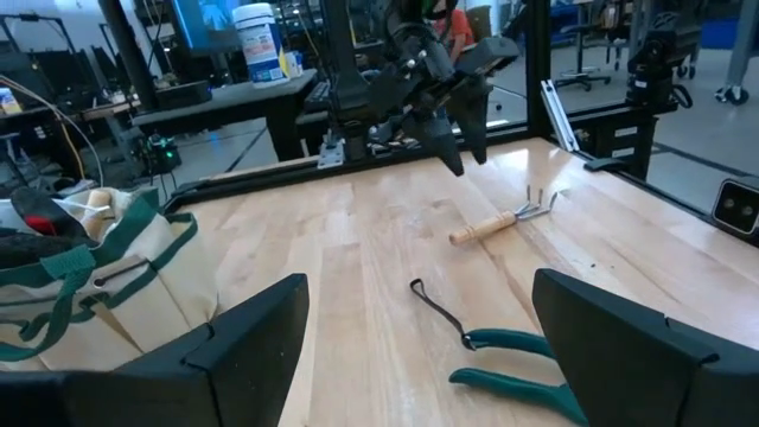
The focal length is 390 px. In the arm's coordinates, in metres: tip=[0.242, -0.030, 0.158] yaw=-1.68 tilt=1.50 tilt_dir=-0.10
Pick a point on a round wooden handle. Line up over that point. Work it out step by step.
Round wooden handle: pixel (476, 231)
Spot straight below the gripper: below the picture
Offset right in the picture ≈ 0.075 m
Offset up in the picture ≈ 0.306 m
Picture right, in the arm's axes = (cos(yaw), sin(yaw)) = (cos(-1.68), sin(-1.68)) = (-0.109, -0.994)
Picture up, in the arm's axes = (-sin(yaw), cos(yaw)) = (0.994, -0.109)
Move = offset right × picture right + offset up × picture up = 0.075 × (-0.109, -0.994) + 0.306 × (0.994, -0.109) = (0.296, -0.108) m
Target = tip + move = (0.242, -0.030) + (0.296, -0.108) = (0.538, -0.138) m
Length of the move = √(0.296² + (-0.108)²) = 0.315 m
Lined up before the move (within 0.02 m)? 0.315 ≥ 0.02, so no
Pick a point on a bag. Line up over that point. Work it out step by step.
Bag: pixel (107, 300)
Spot straight below the gripper: below the picture
Offset right in the picture ≈ -0.226 m
Offset up in the picture ≈ 0.138 m
Picture right, in the arm's axes = (cos(yaw), sin(yaw)) = (cos(-1.68), sin(-1.68)) = (-0.109, -0.994)
Picture up, in the arm's axes = (-sin(yaw), cos(yaw)) = (0.994, -0.109)
Move = offset right × picture right + offset up × picture up = -0.226 × (-0.109, -0.994) + 0.138 × (0.994, -0.109) = (0.162, 0.210) m
Target = tip + move = (0.242, -0.030) + (0.162, 0.210) = (0.404, 0.180) m
Length of the move = √(0.162² + 0.210²) = 0.265 m
Lined up before the move (within 0.02 m)? 0.265 ≥ 0.02, so no
